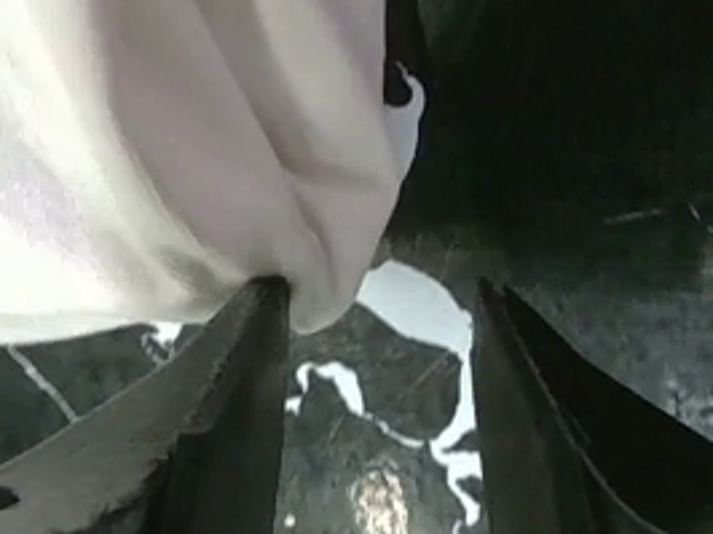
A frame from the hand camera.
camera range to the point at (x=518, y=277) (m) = 0.157
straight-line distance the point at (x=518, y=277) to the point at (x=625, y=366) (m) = 0.022
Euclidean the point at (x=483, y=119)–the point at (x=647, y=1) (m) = 0.027
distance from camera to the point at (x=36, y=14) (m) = 0.133
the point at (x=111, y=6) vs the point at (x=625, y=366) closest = point at (x=111, y=6)
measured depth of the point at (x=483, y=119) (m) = 0.146
